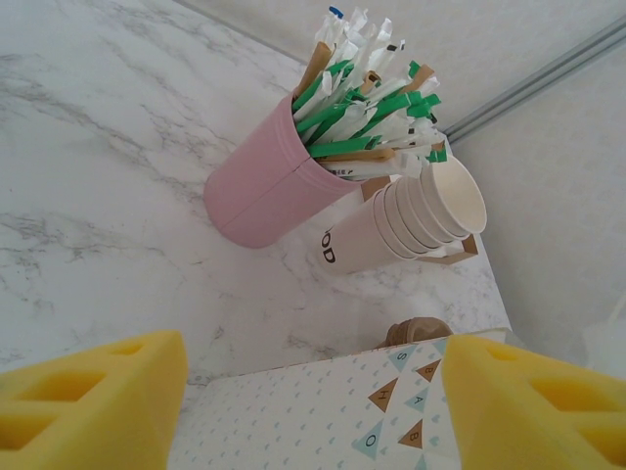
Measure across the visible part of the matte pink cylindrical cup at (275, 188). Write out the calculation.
Actual span ≈ 9.5 cm
Edges: (240, 145), (302, 222)
Apparent span = √((302 - 240)² + (222 - 145)²) = 99 px
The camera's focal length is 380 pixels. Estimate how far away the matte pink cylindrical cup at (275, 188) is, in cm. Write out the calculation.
Distance from the camera = focal length × actual span / apparent span = 380 × 9.5 / 99 = 36.5 cm
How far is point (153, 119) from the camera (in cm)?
40.4
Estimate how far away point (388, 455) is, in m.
0.139
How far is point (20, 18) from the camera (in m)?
0.353
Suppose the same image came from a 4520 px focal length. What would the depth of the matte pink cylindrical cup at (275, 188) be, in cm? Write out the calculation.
Distance from the camera = focal length × actual span / apparent span = 4520 × 9.5 / 99 = 433.7 cm
